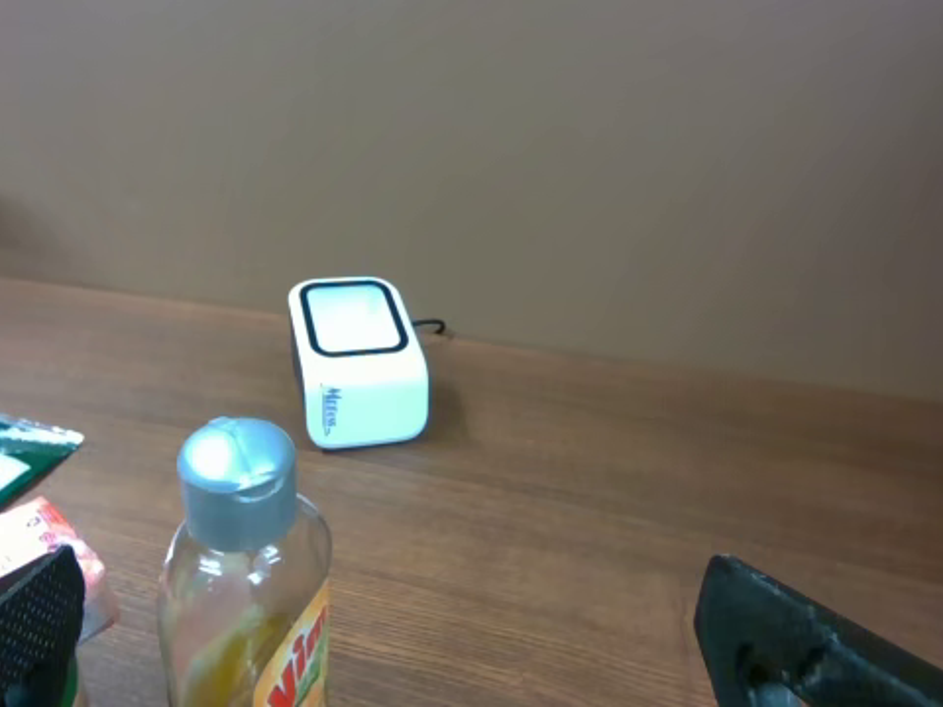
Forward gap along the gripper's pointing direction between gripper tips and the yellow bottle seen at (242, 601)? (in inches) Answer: 2.3 inches more.
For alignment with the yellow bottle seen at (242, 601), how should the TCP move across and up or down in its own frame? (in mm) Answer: It's 41 millimeters left and 63 millimeters down.
